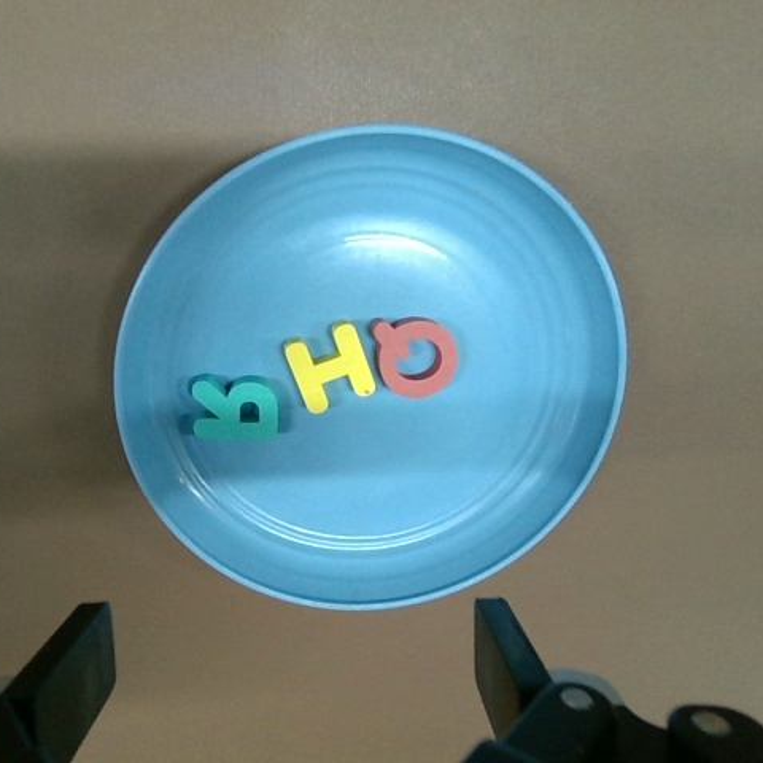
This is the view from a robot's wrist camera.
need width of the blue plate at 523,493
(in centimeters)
~19.4 cm
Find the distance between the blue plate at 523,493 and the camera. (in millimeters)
~270 mm
